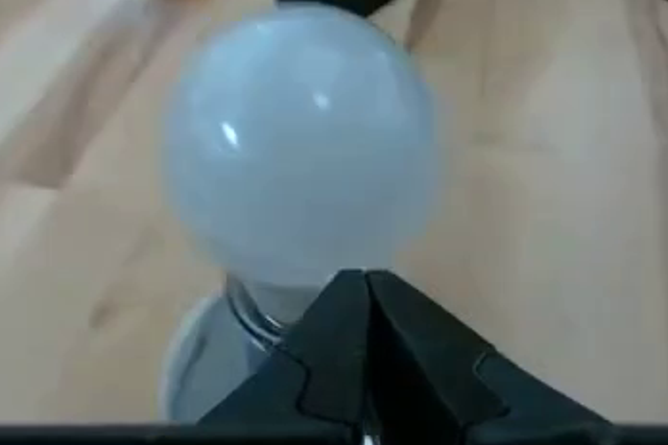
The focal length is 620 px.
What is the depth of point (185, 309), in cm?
24.9
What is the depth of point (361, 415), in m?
0.060
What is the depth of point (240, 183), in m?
0.117
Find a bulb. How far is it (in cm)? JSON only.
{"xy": [300, 150], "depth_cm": 11.6}
